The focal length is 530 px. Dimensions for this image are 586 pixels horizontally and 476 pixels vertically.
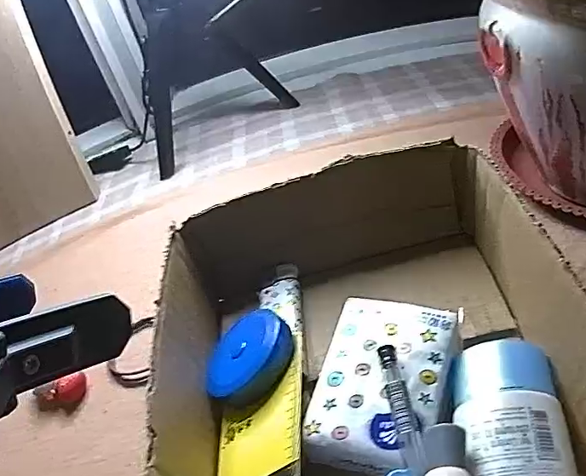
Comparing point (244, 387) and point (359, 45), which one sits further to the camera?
point (359, 45)

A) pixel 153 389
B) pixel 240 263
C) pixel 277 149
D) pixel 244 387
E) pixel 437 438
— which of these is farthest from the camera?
pixel 277 149

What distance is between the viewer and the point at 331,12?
1.877ft

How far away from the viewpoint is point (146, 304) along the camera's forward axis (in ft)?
1.143

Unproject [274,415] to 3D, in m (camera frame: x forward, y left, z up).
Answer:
(0.214, 0.009, -0.074)

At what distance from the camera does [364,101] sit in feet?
1.620

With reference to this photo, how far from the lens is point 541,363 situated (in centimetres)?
19.5

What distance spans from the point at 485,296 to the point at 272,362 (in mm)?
115

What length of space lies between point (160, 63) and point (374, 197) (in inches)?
10.70

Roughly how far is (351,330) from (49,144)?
0.388 m

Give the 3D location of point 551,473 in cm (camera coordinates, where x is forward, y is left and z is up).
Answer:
(15.3, -9.0, -7.9)

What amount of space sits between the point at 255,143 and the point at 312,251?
213 millimetres

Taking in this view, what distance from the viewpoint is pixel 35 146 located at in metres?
0.475

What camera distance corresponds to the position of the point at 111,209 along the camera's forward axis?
481 millimetres

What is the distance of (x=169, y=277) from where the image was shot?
0.840 feet

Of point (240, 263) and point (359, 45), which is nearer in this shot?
point (240, 263)

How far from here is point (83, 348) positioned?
13.5cm

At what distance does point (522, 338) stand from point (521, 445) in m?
0.081

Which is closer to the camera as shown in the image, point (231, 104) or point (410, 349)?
point (410, 349)

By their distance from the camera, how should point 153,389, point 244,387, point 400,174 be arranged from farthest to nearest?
point 400,174 → point 244,387 → point 153,389

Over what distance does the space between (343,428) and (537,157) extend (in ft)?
0.699

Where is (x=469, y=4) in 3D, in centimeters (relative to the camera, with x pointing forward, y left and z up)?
(56.8, -19.2, 29.4)

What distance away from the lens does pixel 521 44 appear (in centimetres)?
24.1
